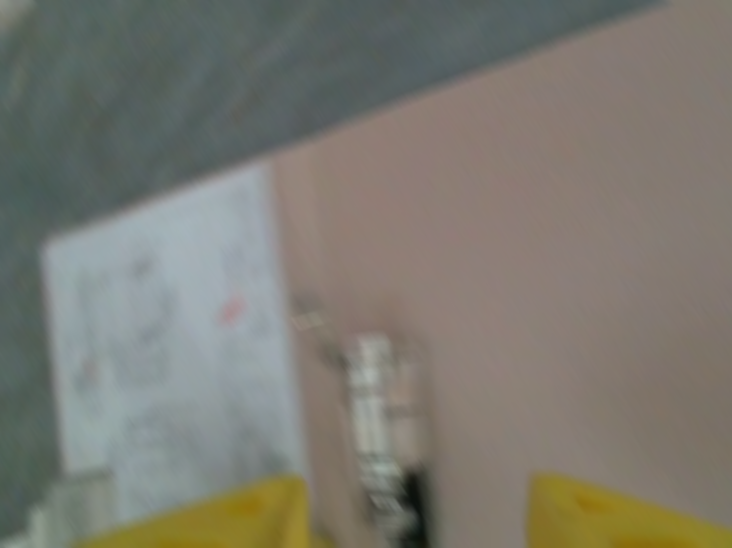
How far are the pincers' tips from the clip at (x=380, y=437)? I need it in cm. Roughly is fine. 17 centimetres.
